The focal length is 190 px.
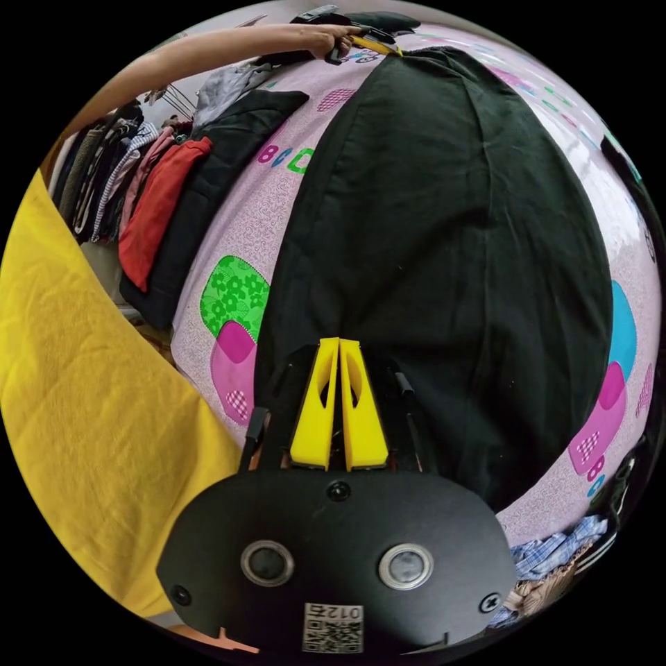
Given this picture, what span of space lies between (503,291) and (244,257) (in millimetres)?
284

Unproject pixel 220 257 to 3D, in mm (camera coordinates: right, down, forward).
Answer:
(-165, -119, 240)

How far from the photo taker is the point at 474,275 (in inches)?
4.91

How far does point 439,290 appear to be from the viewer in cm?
13.7

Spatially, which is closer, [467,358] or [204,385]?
[467,358]

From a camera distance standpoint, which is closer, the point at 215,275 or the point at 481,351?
the point at 481,351

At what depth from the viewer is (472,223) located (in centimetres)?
12.0

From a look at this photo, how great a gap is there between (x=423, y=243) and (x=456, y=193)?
0.198 ft

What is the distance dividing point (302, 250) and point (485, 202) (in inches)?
7.12

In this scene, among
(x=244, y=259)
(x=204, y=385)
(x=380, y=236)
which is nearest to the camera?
(x=380, y=236)

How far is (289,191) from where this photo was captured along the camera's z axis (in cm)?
19.7

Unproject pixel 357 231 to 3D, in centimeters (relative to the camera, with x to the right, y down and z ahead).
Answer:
(2.2, -9.9, 16.3)

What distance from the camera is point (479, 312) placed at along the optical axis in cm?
12.4

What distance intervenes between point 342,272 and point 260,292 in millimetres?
114

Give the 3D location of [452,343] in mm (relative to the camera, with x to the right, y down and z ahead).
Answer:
(91, 3, 134)

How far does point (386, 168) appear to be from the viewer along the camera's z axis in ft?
0.464

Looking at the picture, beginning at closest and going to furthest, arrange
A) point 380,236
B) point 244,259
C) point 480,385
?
point 480,385
point 380,236
point 244,259

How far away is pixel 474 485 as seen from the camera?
0.109 metres

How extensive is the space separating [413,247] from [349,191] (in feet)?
0.292

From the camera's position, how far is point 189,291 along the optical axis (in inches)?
11.58

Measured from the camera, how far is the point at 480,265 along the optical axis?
0.122 meters

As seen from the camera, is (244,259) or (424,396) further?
(244,259)

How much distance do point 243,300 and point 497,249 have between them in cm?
28.4
